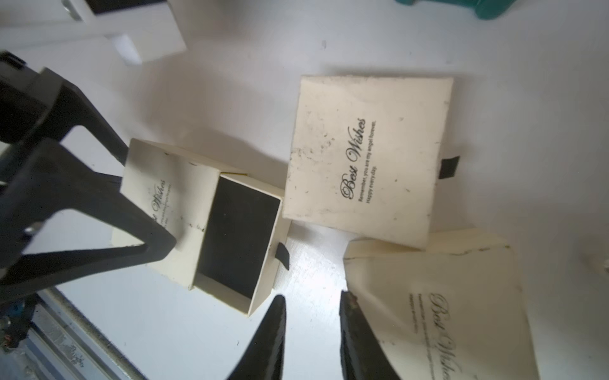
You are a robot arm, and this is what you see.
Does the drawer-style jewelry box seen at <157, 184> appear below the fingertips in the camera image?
No.
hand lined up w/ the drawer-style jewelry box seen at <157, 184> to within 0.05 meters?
no
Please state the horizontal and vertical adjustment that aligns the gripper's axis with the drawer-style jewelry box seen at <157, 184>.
Move 10.1 centimeters left and 2.5 centimeters up.
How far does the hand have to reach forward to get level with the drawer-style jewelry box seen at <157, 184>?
It's 6.6 centimeters.
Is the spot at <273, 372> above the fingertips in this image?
No.
